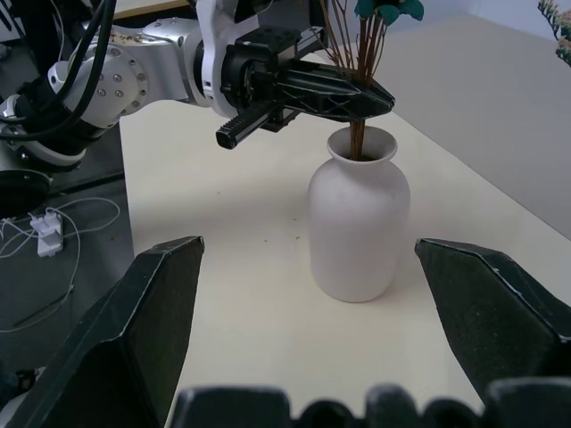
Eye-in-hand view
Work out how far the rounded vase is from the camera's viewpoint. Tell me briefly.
Roughly 24.7 cm from the viewpoint.

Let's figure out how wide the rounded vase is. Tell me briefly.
7.5 cm wide.

